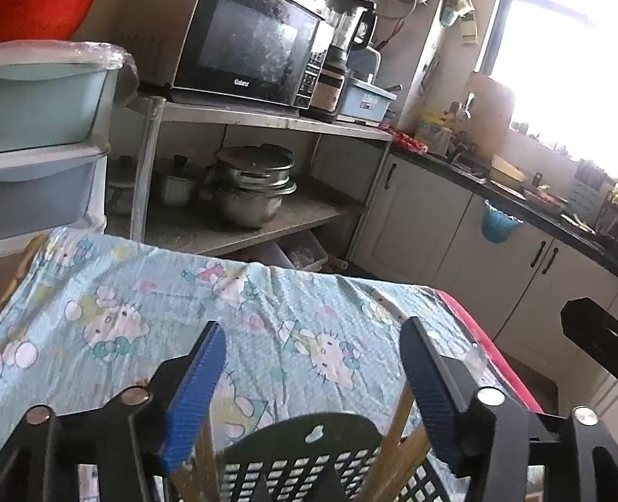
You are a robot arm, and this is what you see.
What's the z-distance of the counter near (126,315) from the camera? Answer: ~39.1 centimeters
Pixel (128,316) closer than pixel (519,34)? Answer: yes
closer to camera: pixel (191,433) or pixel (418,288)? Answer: pixel (191,433)
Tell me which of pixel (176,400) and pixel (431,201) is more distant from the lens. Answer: pixel (431,201)
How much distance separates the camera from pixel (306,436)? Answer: ~18.0 centimeters
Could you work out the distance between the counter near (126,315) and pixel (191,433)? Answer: ~36.9 centimeters
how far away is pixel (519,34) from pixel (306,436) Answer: ~231.3 centimeters
